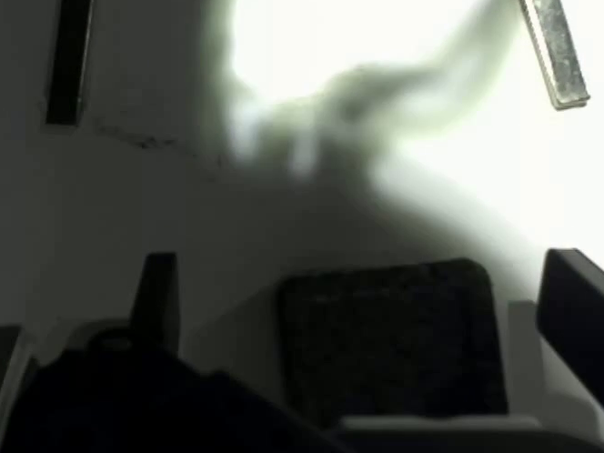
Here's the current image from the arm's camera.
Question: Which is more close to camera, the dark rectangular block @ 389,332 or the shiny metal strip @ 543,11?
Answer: The dark rectangular block

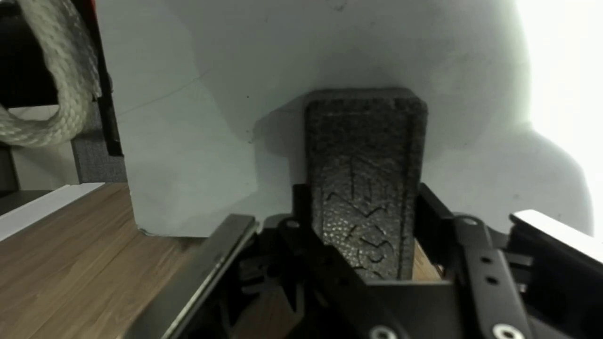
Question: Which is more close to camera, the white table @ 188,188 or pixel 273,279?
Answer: Pixel 273,279

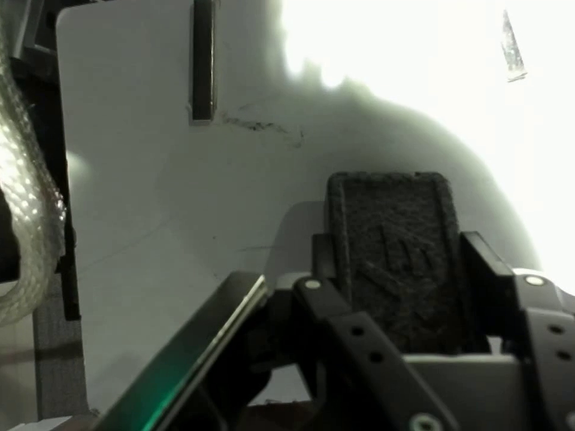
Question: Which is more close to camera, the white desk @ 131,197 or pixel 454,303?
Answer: Pixel 454,303

